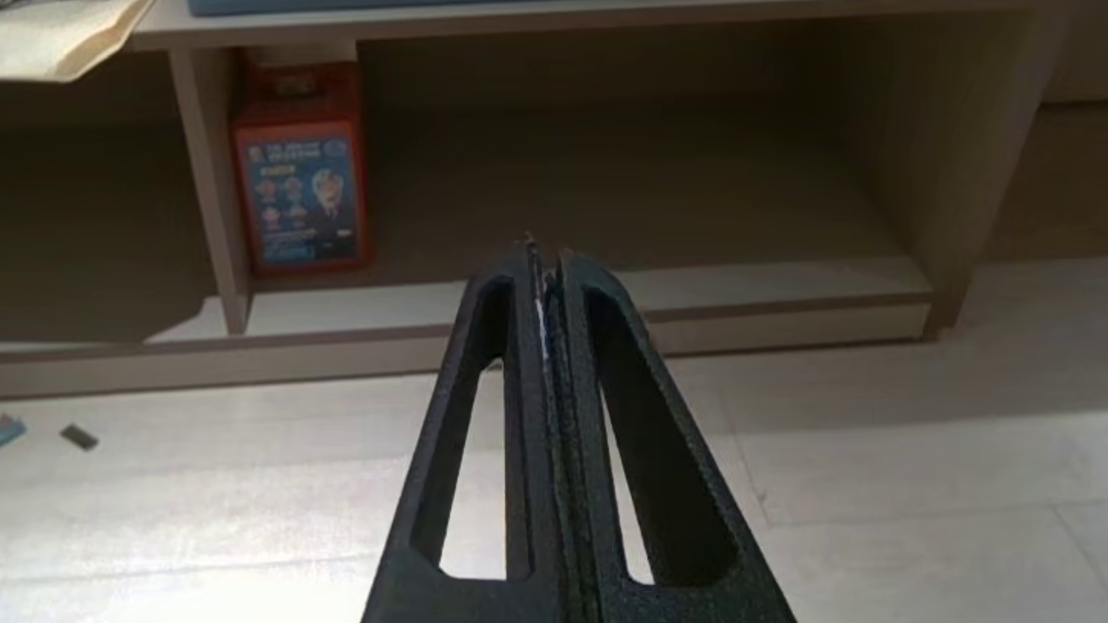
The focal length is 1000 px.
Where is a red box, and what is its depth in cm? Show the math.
Location: (300, 120)
Opposite edges: (293, 68), (305, 271)
Size in pixels = √((305 - 293)² + (271 - 68)²) = 203 px
True size ≈ 22.8 cm
Distance from the camera = focal length · true size / size in pixels = 1000 · 22.8 / 203 = 112.3 cm
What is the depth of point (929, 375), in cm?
112.3
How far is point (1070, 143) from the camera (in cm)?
147.4
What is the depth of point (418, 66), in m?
1.39
